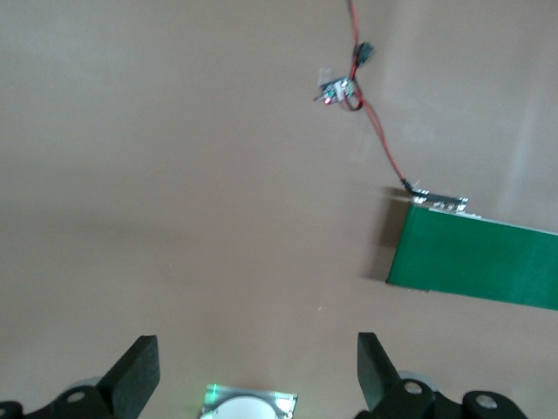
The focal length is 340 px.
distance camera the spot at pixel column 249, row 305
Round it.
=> Estimated at 67 centimeters.
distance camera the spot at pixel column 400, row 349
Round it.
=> Estimated at 73 centimeters.
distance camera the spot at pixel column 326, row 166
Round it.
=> Estimated at 62 centimeters.
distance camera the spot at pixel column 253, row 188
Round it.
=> Estimated at 62 centimeters.
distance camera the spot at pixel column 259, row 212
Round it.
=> Estimated at 63 centimeters.
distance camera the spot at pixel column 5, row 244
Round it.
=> Estimated at 59 centimeters.
